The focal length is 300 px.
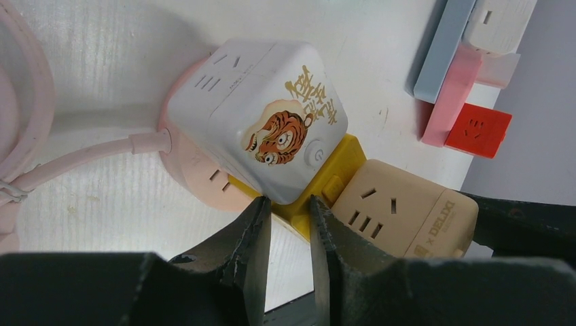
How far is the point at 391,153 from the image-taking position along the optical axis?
0.35m

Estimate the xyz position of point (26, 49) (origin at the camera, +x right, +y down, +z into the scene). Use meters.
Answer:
(-0.110, -0.049, 0.128)

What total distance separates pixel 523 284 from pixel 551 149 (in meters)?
0.82

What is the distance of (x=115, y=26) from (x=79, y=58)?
0.074 ft

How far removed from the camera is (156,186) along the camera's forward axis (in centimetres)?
18.8

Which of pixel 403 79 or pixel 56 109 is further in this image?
pixel 403 79

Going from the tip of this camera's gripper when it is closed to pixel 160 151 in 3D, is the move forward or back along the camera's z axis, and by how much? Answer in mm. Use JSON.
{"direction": "forward", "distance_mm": 30}

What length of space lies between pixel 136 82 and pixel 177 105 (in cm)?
4.9

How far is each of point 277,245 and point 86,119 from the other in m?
0.19

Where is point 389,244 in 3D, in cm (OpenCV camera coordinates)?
(4.4, 3.4, 13.2)

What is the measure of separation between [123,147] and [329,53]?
0.16 meters

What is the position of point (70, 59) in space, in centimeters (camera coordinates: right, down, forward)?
(-10.1, -4.9, 14.0)

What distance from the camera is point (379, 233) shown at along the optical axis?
137 mm

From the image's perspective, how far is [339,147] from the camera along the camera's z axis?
15.2cm

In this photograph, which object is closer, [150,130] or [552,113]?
[150,130]

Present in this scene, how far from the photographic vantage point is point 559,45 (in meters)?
0.63

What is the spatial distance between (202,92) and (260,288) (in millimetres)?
81

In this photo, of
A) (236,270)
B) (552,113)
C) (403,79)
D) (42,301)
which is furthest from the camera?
(552,113)

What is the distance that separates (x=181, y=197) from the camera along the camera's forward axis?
0.662ft

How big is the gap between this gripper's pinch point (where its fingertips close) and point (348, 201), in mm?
31

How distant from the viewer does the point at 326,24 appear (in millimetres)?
224

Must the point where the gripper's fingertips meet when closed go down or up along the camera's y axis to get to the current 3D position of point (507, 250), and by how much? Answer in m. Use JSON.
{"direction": "down", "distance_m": 0.026}

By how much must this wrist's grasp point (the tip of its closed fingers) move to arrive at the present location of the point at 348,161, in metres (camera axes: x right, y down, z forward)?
(0.031, -0.021, 0.007)

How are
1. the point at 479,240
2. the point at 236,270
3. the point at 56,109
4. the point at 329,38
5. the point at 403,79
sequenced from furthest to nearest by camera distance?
the point at 403,79 → the point at 329,38 → the point at 479,240 → the point at 56,109 → the point at 236,270

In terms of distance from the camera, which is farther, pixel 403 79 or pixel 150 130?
pixel 403 79

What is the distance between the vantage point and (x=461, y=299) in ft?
0.11

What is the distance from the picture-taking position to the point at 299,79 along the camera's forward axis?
0.12 m
